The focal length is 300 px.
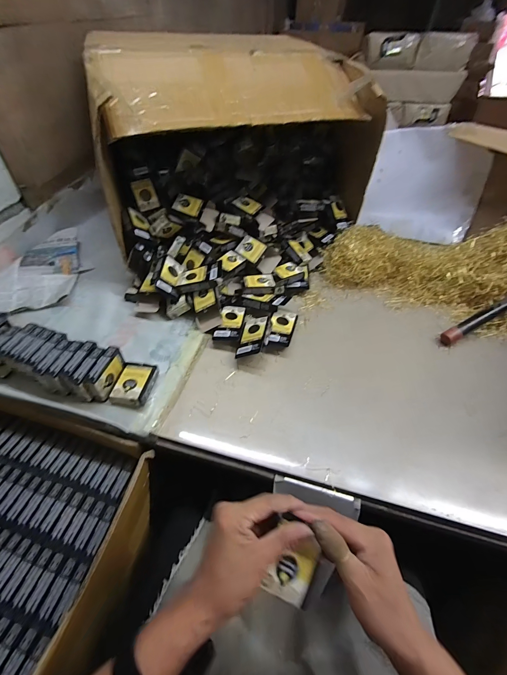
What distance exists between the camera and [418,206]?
87.5 centimetres

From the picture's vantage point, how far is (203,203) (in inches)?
26.45

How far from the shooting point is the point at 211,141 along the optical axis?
0.76m

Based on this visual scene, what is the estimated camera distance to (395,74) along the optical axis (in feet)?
5.65

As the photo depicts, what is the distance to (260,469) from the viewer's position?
428mm

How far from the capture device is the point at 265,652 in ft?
1.54

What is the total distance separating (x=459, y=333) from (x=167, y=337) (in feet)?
1.86

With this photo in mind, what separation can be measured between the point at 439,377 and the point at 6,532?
72.9 centimetres

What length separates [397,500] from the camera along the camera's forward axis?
0.40m

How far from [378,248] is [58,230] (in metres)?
0.78

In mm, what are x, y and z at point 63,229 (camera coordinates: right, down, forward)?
(-482, -275, 754)

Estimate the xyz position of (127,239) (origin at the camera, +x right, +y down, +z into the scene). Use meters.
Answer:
(-0.264, -0.206, 0.623)

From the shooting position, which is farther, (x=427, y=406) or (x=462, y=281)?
(x=462, y=281)

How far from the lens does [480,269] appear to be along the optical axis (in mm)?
641

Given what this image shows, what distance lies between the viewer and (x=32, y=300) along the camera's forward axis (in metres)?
0.61

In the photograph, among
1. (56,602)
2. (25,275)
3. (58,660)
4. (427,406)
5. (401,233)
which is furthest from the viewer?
(401,233)

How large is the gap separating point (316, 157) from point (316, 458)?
0.70 meters

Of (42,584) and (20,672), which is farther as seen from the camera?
(42,584)

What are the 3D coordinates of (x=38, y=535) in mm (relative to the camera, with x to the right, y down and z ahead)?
(-308, 284, 425)

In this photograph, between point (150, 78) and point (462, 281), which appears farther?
point (462, 281)

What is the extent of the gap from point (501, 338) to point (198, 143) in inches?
32.79

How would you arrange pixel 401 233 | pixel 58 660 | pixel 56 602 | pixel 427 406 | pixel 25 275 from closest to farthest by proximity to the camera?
1. pixel 58 660
2. pixel 56 602
3. pixel 427 406
4. pixel 25 275
5. pixel 401 233

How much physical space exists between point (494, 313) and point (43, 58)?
1.08 m
